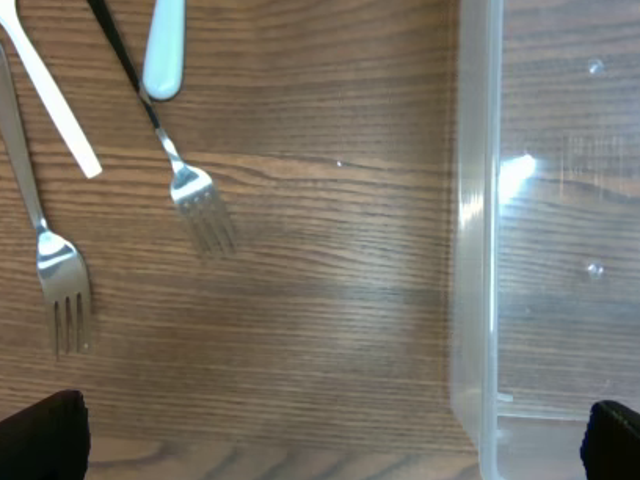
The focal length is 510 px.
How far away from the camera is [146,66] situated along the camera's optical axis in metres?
0.29

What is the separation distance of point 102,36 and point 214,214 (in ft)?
0.41

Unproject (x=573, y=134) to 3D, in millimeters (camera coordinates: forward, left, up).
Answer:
(293, -149, 62)

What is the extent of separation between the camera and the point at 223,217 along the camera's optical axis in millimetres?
290

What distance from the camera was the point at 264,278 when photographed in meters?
0.29

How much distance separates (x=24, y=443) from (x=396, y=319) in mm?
225

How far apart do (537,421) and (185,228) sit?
224mm

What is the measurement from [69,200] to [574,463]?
1.043 feet

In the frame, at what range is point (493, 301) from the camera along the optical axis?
194mm

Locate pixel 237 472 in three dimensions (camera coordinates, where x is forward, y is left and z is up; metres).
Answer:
(0.278, 0.044, -0.126)

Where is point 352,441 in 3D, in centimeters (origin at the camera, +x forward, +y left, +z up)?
(27.9, -1.8, -11.1)

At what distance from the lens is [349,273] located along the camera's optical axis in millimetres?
287

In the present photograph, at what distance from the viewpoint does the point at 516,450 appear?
0.28m

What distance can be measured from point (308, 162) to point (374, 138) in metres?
0.04

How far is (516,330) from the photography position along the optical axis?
0.930 ft

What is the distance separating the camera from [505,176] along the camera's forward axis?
0.29m

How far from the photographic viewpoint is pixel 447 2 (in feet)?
0.98

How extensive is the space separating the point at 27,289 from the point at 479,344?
0.24 meters
